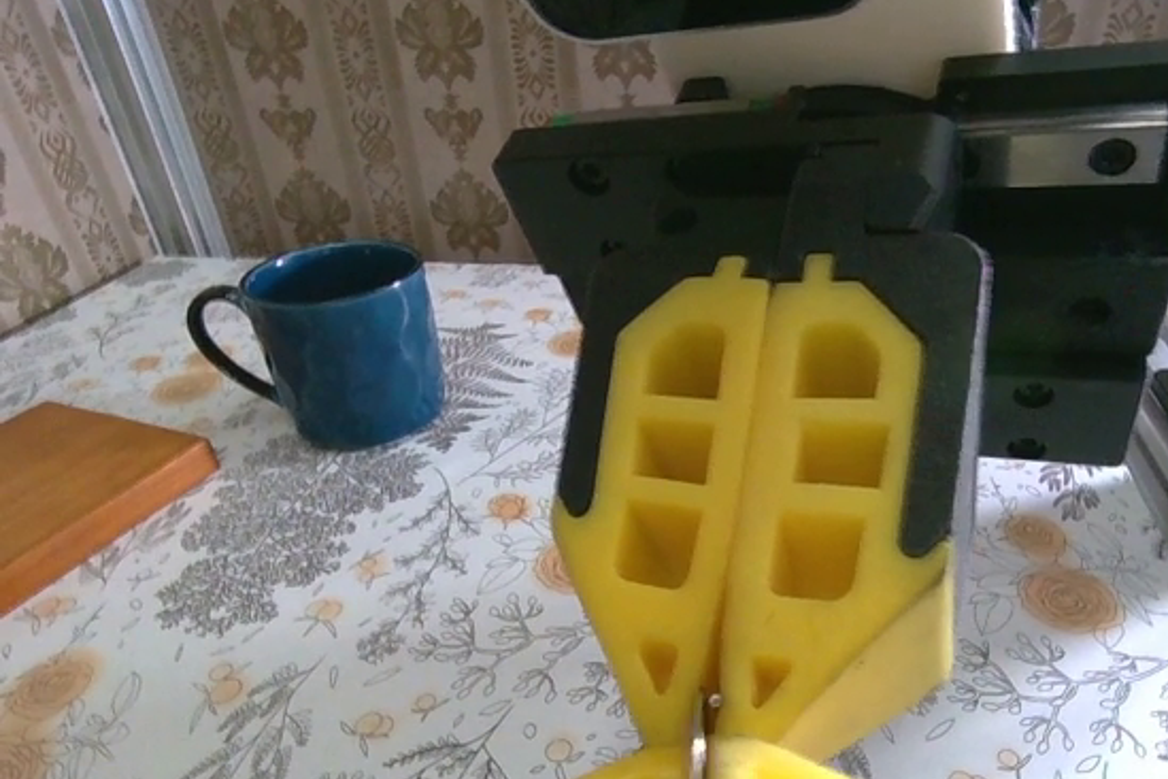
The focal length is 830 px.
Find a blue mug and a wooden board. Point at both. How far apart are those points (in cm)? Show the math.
Blue mug: at (337, 311), depth ≈ 38.3 cm
Wooden board: at (88, 475), depth ≈ 38.9 cm
Difference across the image ≈ 14.3 cm
Depth difference = 38.9 − 38.3 = 0.6 cm
Distance = √(difference across the image² + depth difference²) = √(14.3² + 0.6²) = 14.3 cm
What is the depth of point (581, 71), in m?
0.614
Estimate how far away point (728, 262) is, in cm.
10.8
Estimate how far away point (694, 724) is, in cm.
9.5
